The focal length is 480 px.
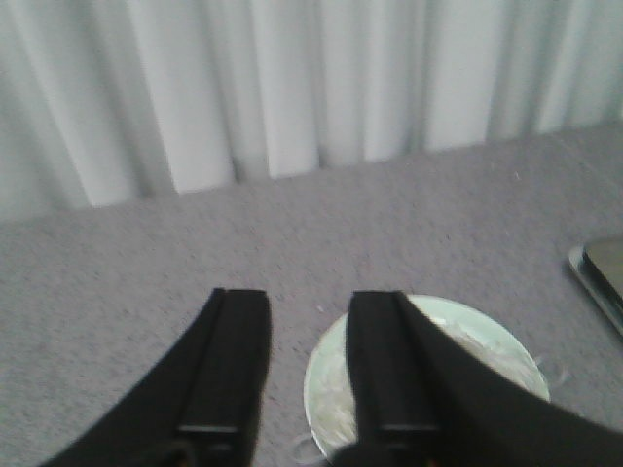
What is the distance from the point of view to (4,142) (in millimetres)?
616

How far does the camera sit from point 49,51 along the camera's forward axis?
0.533m

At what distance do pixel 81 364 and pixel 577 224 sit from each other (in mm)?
546

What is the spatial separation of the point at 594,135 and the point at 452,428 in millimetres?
765

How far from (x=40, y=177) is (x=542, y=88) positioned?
71.6 cm

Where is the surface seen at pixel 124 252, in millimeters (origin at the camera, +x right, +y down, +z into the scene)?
(-227, 49, 578)

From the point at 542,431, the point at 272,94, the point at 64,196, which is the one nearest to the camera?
the point at 542,431

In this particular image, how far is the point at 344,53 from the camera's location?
2.051 feet

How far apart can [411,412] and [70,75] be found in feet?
1.951

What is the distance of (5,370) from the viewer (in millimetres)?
459

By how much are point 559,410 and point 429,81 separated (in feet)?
2.144

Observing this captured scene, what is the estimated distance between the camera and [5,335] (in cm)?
49.4

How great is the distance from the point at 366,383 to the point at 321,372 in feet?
1.132

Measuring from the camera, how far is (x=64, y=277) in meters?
0.553

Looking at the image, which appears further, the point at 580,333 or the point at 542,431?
the point at 580,333

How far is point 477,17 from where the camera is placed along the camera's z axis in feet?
1.958

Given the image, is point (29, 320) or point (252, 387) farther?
point (29, 320)

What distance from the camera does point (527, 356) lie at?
0.393 m

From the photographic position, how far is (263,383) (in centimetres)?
9.1

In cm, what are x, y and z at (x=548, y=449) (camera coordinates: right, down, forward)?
(3.0, 3.0, 6.1)

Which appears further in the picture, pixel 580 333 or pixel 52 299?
pixel 52 299

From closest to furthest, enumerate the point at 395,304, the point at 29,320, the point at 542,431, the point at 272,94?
1. the point at 542,431
2. the point at 395,304
3. the point at 29,320
4. the point at 272,94

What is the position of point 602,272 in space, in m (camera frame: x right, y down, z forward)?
(0.266, 0.056, 0.441)
